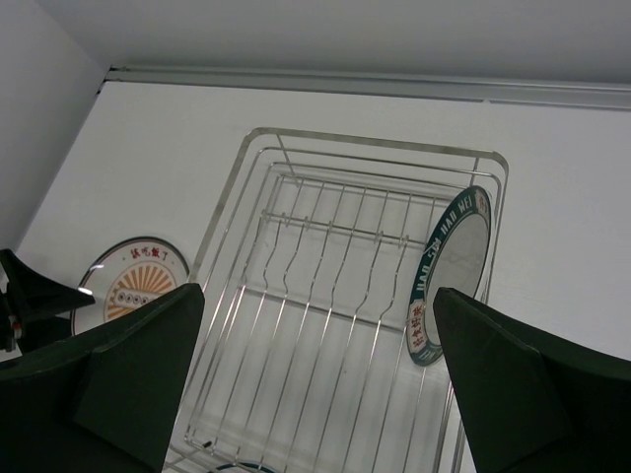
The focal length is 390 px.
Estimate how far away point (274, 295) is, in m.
0.514
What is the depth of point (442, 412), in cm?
41.8
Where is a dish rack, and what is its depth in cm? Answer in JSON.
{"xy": [306, 383], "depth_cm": 46.5}
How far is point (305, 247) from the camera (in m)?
0.529
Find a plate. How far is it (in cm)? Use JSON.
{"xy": [456, 250], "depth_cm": 41.9}
